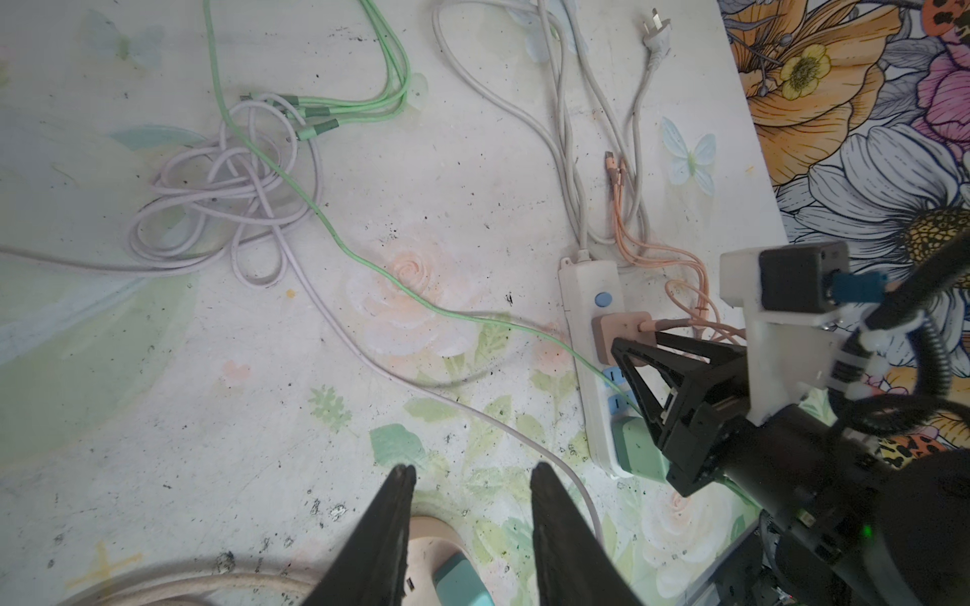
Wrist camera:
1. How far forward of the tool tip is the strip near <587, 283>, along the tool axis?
about 22.5 centimeters
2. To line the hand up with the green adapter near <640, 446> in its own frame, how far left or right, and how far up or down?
14.1 centimeters to the right and 14.5 centimeters down
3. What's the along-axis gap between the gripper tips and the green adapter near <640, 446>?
about 13.5 centimeters
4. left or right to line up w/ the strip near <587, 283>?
right
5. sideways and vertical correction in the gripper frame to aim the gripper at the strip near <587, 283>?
11.0 centimeters to the right and 4.8 centimeters down
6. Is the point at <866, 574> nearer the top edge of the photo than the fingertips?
no
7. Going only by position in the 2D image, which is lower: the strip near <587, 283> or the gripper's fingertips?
the gripper's fingertips
